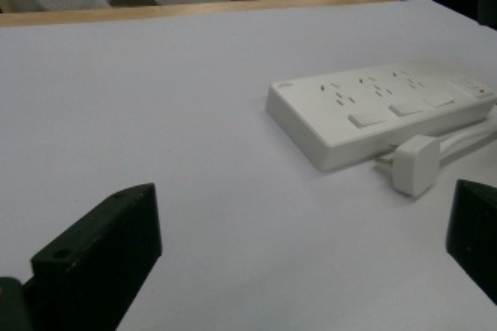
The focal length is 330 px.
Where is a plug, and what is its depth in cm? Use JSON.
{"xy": [415, 156], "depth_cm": 21.2}
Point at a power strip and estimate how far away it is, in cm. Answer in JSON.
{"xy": [348, 113], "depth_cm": 25.3}
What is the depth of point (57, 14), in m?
0.40
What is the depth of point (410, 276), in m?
0.19
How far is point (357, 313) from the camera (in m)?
0.17
